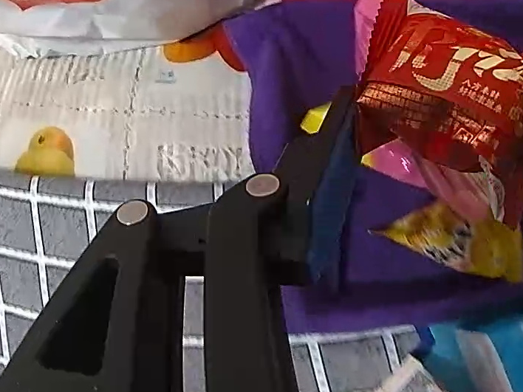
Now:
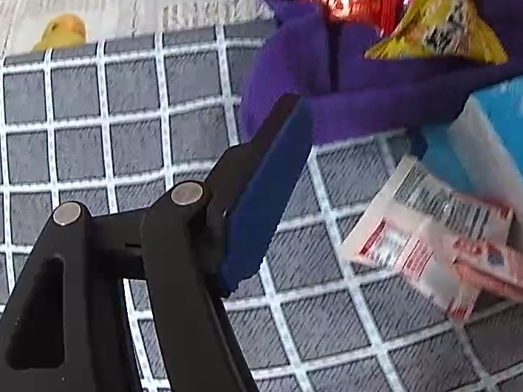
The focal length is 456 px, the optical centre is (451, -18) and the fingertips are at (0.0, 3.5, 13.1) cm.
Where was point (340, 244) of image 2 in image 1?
out of view
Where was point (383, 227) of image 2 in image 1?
out of view
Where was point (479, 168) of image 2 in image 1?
[484, 388]
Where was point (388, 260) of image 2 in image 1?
out of view
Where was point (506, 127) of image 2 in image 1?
[516, 368]
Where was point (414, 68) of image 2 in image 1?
[420, 273]
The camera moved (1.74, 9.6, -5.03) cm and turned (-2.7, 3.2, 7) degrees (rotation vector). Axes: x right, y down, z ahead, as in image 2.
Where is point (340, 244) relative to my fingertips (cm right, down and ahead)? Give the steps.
Match in image 1: out of view, so can't triangulate
Estimated depth ≈ 20.5 cm
Right of the camera ≈ -5.8 cm
Down from the camera ≈ 13.8 cm
From the fingertips = (right, down, depth) − fingertips = (-5.8, 13.8, 20.5) − (0.0, 3.5, 13.1) = (-5.8, 10.3, 7.4) cm
Is that point where the fingertips would close? no
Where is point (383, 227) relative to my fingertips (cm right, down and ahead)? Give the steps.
Match in image 1: out of view, so can't triangulate
Estimated depth ≈ 20.4 cm
Right of the camera ≈ -3.4 cm
Down from the camera ≈ 12.3 cm
From the fingertips = (right, down, depth) − fingertips = (-3.4, 12.3, 20.4) − (0.0, 3.5, 13.1) = (-3.4, 8.8, 7.3) cm
Is that point where the fingertips would close? no
